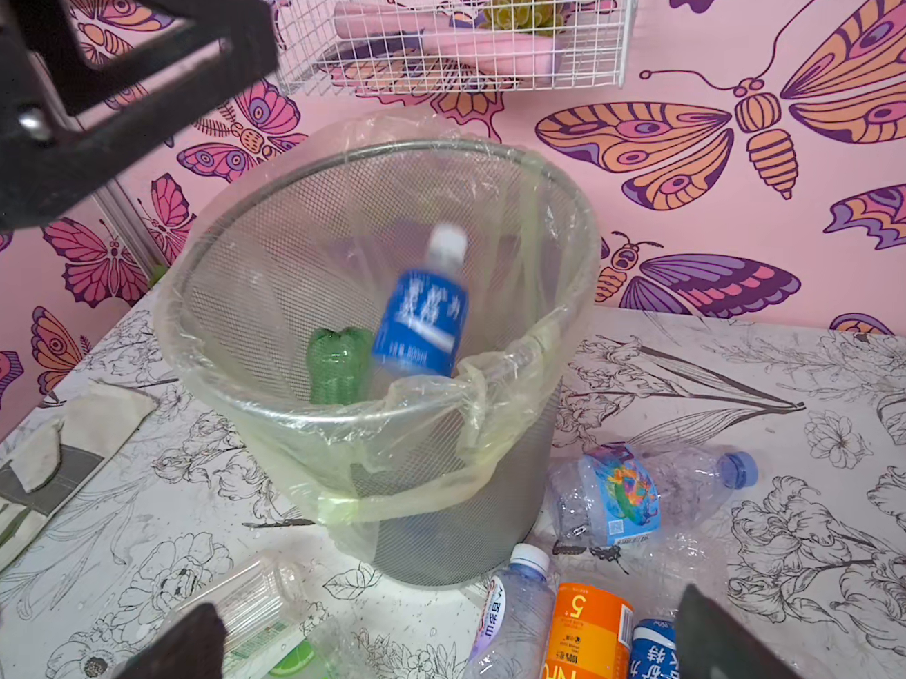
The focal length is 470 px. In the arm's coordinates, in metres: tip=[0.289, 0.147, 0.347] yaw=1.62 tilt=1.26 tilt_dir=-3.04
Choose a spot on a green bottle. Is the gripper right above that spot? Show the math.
Green bottle: pixel (335, 351)
Where the gripper would land: below the picture
Offset right in the picture ≈ -0.125 m
Offset up in the picture ≈ 0.253 m
Picture right, in the arm's axes = (cos(yaw), sin(yaw)) = (cos(1.62), sin(1.62)) = (-0.049, 0.999)
Picture up, in the arm's axes = (-sin(yaw), cos(yaw)) = (-0.999, -0.049)
Move = offset right × picture right + offset up × picture up = -0.125 × (-0.049, 0.999) + 0.253 × (-0.999, -0.049) = (-0.247, -0.137) m
Goal = tip + move = (0.289, 0.147) + (-0.247, -0.137) = (0.042, 0.010) m
Length of the move = √((-0.247)² + (-0.137)²) = 0.282 m
Lined up (within 0.02 m)? 0.282 ≥ 0.02, so no
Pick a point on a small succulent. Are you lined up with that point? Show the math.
Small succulent: pixel (524, 6)
Where the gripper would land: below the picture
Offset right in the picture ≈ 0.053 m
Offset up in the picture ≈ 0.365 m
Picture right, in the arm's axes = (cos(yaw), sin(yaw)) = (cos(1.62), sin(1.62)) = (-0.049, 0.999)
Picture up, in the arm's axes = (-sin(yaw), cos(yaw)) = (-0.999, -0.049)
Move = offset right × picture right + offset up × picture up = 0.053 × (-0.049, 0.999) + 0.365 × (-0.999, -0.049) = (-0.367, 0.035) m
Goal = tip + move = (0.289, 0.147) + (-0.367, 0.035) = (-0.078, 0.182) m
Length of the move = √((-0.367)² + 0.035²) = 0.369 m
Lined up (within 0.02 m)? 0.369 ≥ 0.02, so no
